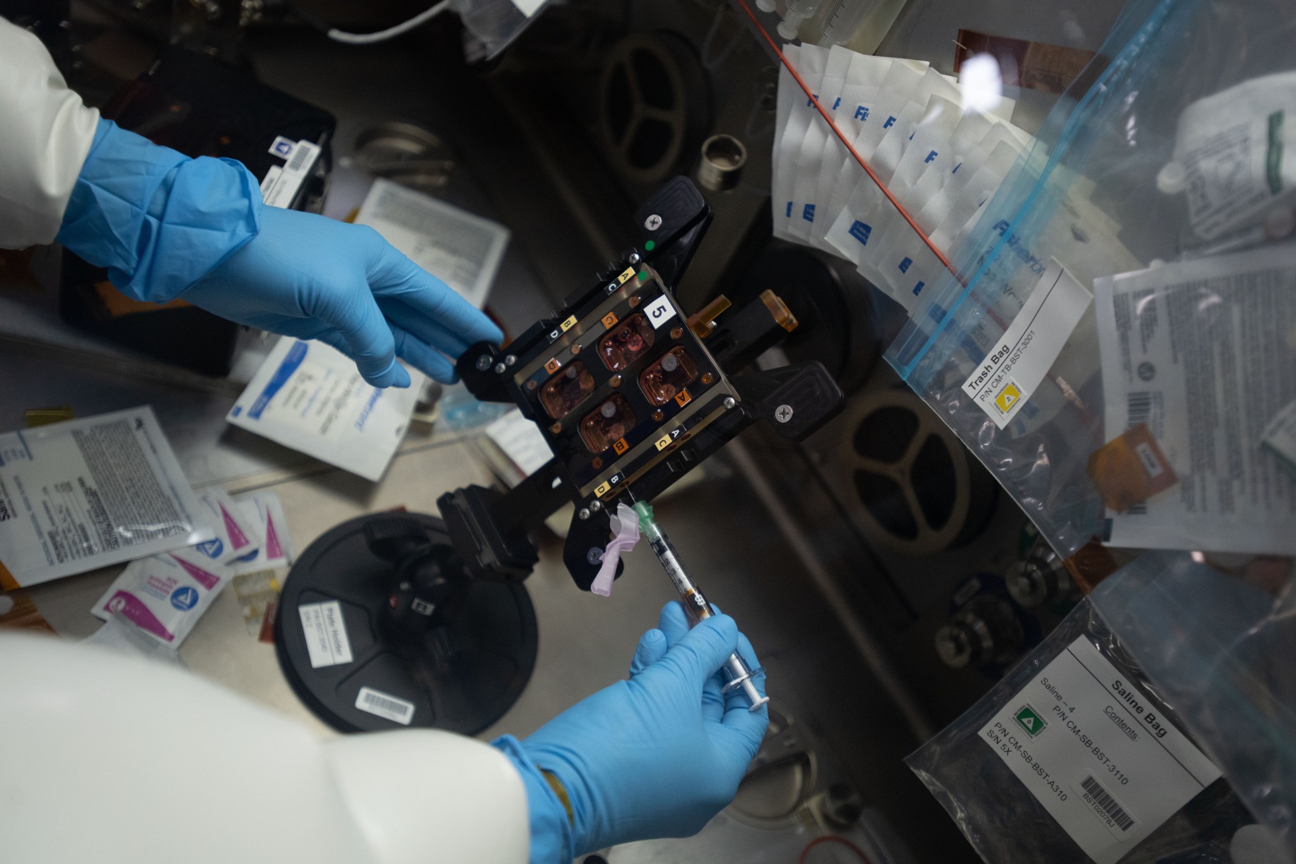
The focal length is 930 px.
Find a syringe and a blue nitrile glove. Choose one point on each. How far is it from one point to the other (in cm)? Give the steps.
Syringe: pixel (695, 602), depth ≈ 50.5 cm
Blue nitrile glove: pixel (261, 261), depth ≈ 51.2 cm
Offset in the image plane ≈ 30.2 cm
Depth offset = 51.2 − 50.5 = 0.7 cm
Straight-line distance = √(offset in the image plane² + depth offset²) = √(30.2² + 0.7²) = 30.2 cm
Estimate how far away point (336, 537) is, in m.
0.640
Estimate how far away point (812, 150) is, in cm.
54.2
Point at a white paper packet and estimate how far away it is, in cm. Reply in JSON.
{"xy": [901, 187], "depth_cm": 49.8}
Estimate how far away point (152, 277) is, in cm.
50.2
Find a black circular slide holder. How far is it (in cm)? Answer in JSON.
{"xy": [402, 630], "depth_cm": 59.9}
